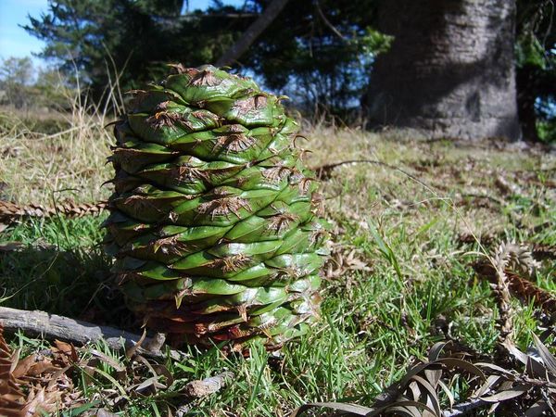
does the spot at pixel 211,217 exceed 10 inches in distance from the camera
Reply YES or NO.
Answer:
YES.
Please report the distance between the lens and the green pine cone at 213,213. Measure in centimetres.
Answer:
66.6 centimetres.
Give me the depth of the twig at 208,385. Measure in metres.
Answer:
0.651 metres.
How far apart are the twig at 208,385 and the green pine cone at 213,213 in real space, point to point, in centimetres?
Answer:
14.9 centimetres.
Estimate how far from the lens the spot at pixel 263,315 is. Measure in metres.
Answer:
0.690 metres.
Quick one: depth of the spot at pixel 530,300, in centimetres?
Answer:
82.6 centimetres.
